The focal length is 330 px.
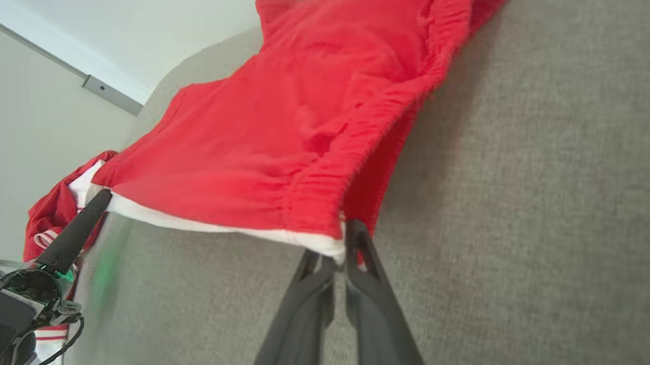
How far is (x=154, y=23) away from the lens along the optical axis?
708 millimetres

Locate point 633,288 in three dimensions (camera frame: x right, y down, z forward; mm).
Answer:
(71, 24, 66)

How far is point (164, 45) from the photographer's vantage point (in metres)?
0.76

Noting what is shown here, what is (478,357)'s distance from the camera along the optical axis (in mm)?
82

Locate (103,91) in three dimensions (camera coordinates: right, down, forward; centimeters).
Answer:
(-63.8, -26.1, 102.6)

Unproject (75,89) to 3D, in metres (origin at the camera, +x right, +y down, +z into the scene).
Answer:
(-0.707, -0.263, 1.008)

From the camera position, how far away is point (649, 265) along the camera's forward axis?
6.6 cm

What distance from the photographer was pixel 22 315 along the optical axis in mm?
261

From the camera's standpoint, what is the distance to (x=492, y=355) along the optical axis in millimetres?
80

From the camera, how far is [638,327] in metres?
0.06

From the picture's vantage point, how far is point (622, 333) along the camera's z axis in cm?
6.4

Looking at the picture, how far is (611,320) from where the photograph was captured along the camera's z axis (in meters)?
0.07

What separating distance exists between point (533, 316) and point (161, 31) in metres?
0.83

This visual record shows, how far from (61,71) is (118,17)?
397mm
